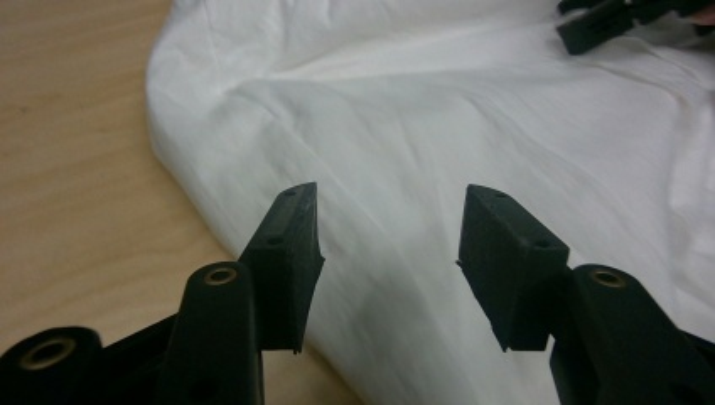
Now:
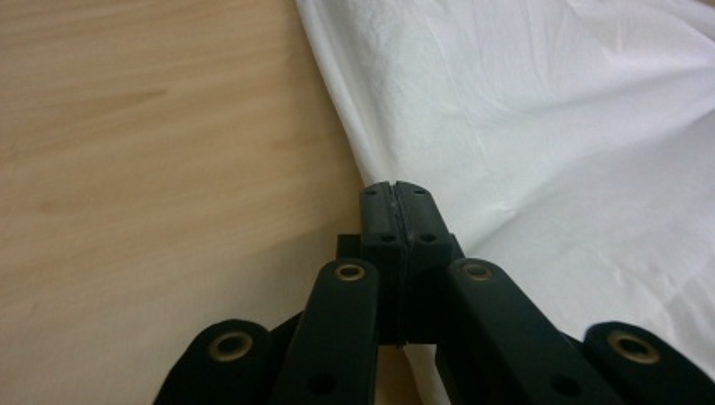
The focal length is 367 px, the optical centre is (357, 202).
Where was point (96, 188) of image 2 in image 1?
[131, 118]
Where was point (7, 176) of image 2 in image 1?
[78, 117]
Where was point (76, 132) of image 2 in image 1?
[115, 91]
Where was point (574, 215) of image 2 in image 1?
[437, 101]
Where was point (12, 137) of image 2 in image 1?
[78, 98]
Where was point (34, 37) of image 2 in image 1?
[84, 44]
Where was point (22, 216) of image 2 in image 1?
[89, 135]
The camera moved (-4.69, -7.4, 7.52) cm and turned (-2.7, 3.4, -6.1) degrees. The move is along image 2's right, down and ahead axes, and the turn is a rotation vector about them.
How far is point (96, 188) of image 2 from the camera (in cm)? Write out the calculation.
Same point in image 1: (131, 118)
Lens distortion: small
Corrected for the turn = (131, 118) rotated by (2.7, -3.4, 6.1) degrees = (108, 70)
Shift in y = 70 - 188 = -118 px
Pixels from centre = 70 - 202 = -132 px
Depth = (focal length * move down - pixels from centre * move ahead) / shift = (367 * (-7.4) - (-132) * 7.52) / (-118) = (-2715.8 - (-992.64)) / (-118) = -1723.16 / (-118) = 14.6 cm
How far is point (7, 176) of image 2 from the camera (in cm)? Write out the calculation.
Same point in image 1: (78, 117)
Lens distortion: small
Corrected for the turn = (78, 117) rotated by (2.7, -3.4, 6.1) degrees = (50, 62)
Shift in y = 62 - 176 = -114 px
Pixels from centre = 62 - 202 = -140 px
Depth = (focal length * move down - pixels from centre * move ahead) / shift = (367 * (-7.4) - (-140) * 7.52) / (-114) = (-2715.8 - (-1052.8)) / (-114) = -1663 / (-114) = 14.6 cm
